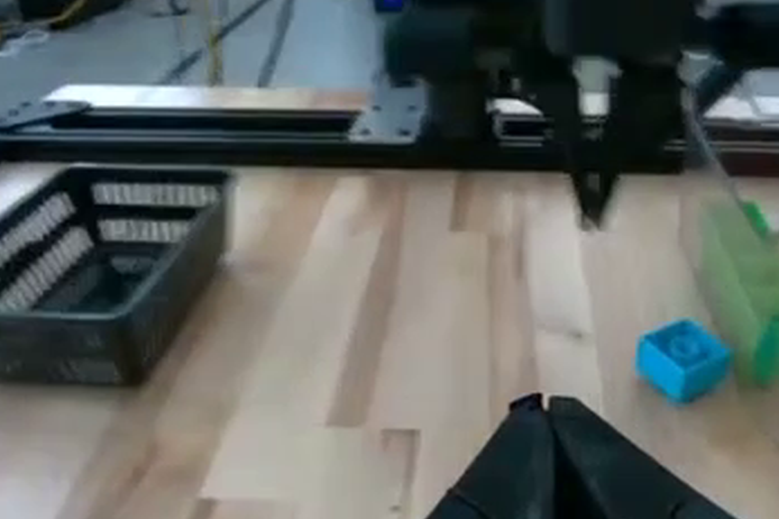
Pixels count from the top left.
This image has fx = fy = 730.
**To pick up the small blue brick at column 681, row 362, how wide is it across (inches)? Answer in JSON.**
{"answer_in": 1.6}

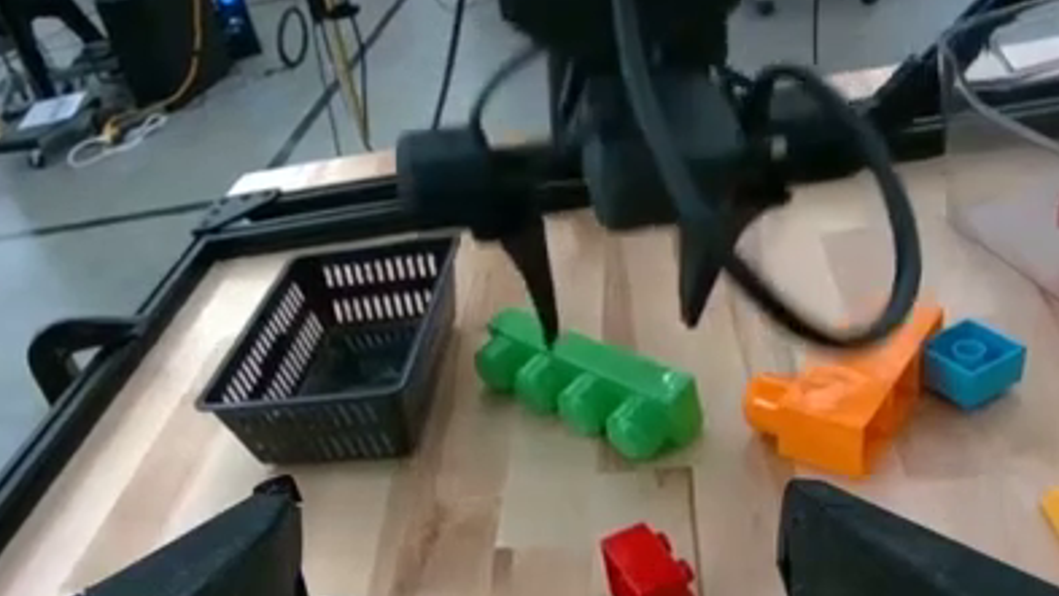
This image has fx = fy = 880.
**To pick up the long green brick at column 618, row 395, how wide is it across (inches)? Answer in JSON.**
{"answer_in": 1.7}

